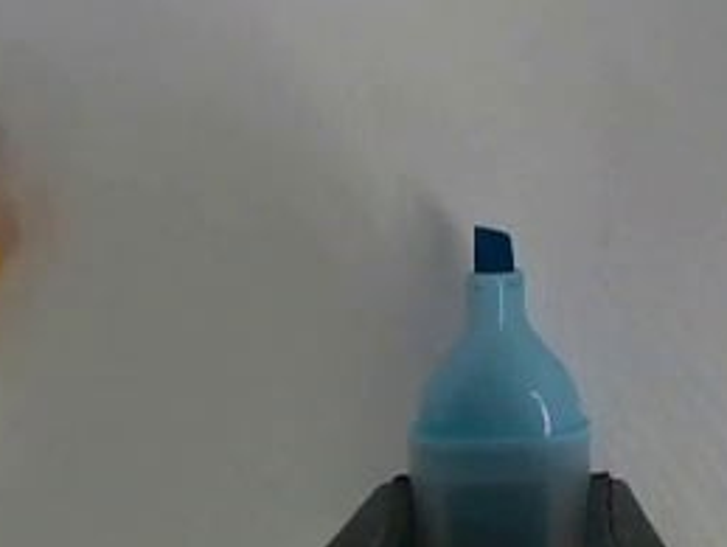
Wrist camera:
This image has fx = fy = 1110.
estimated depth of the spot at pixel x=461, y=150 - 156 millimeters
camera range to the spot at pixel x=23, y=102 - 168 millimeters
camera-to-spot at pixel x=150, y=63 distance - 164 millimeters
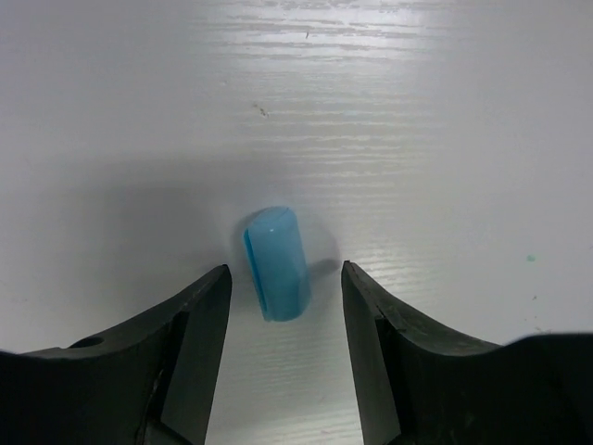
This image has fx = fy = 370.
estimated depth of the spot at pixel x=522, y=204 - 162 millimeters
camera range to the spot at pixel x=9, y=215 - 135 millimeters
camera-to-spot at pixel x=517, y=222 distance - 164 millimeters
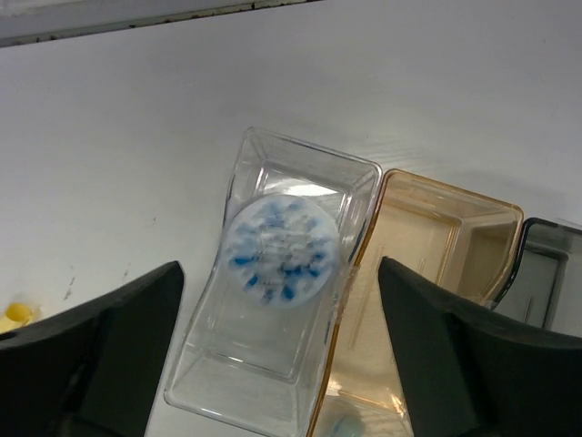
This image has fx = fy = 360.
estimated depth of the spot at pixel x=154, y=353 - 115 millimeters
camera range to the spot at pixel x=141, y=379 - 106 millimeters
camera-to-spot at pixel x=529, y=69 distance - 270 millimeters
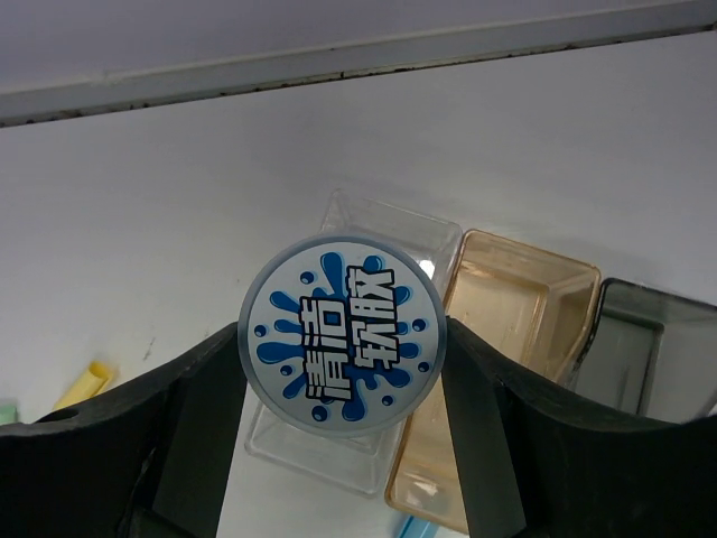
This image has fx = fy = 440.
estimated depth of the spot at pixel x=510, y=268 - 270 millimeters
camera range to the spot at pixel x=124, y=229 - 334 millimeters
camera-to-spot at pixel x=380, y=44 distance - 357 millimeters
